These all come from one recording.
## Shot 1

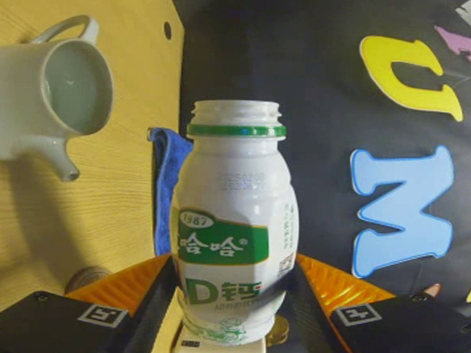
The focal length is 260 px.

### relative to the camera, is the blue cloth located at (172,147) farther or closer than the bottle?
Farther

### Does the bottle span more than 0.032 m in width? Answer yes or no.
Yes

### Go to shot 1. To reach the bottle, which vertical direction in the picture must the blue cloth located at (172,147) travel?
Down

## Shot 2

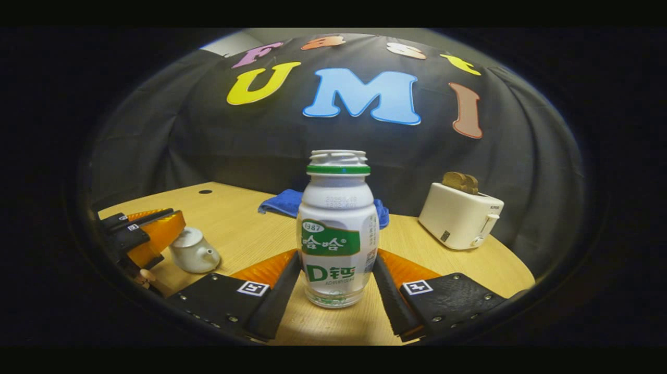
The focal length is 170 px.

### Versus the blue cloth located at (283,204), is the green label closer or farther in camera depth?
Closer

